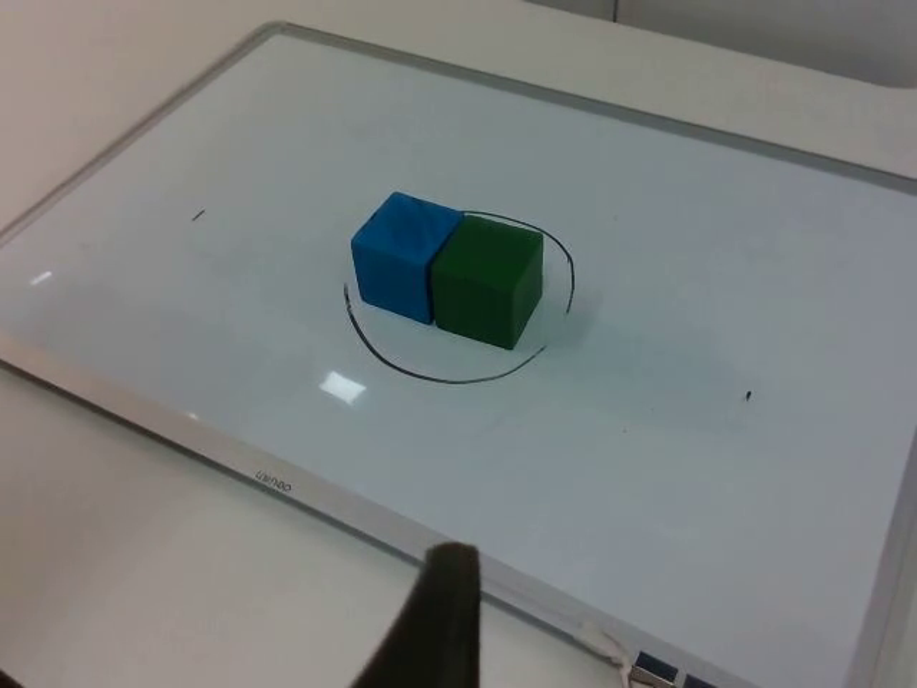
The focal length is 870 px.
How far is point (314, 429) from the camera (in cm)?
47.1
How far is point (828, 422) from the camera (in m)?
0.456
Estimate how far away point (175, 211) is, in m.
0.604
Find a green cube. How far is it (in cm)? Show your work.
Location: (485, 273)
Opposite edges: (469, 338), (502, 223)
Span in pixels = √((502 − 469)² + (338 − 223)²) = 120 px
Physical span ≈ 6.7 cm
Distance = focal length × physical span / span in pixels = 870 × 6.7 / 120 = 48.6 cm
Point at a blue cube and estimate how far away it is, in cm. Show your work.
Location: (396, 247)
Opposite edges: (383, 308), (416, 198)
Span in pixels = √((416 − 383)² + (308 − 198)²) = 115 px
Physical span ≈ 6.7 cm
Distance = focal length × physical span / span in pixels = 870 × 6.7 / 115 = 50.7 cm
